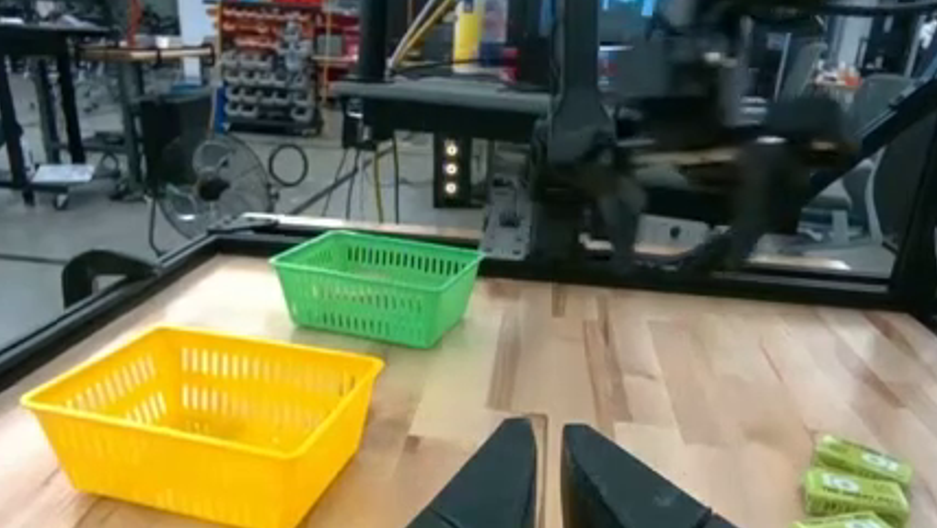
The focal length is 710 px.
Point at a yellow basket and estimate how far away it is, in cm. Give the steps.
Pixel: (187, 461)
Edges: (51, 383), (354, 453)
Span in the image = sqrt((354 - 51)**2 + (453 - 383)**2) = 311 px
Real span ~ 16.3 cm
Depth = focal length * real span / span in the image = 710 * 16.3 / 311 = 37.2 cm
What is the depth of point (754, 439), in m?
0.479
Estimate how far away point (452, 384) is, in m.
0.522
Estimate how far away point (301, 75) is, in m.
3.606
